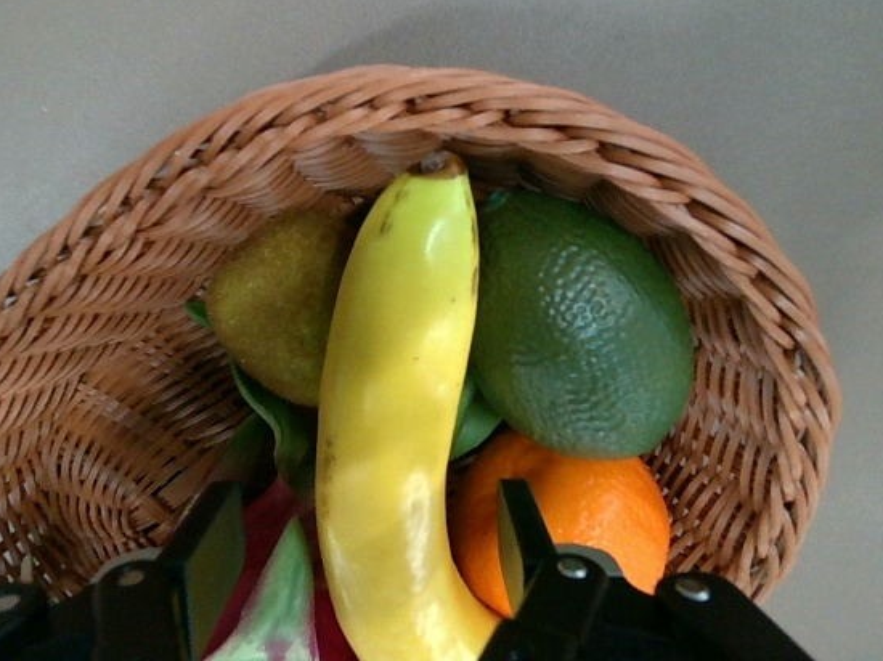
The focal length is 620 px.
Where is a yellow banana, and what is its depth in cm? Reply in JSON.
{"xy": [394, 390], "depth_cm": 15.2}
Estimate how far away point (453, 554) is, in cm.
20.3
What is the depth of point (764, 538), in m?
0.19
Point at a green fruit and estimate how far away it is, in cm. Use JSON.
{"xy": [583, 326], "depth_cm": 15.9}
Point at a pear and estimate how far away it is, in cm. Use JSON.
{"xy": [275, 305], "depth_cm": 17.8}
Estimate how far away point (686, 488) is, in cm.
21.2
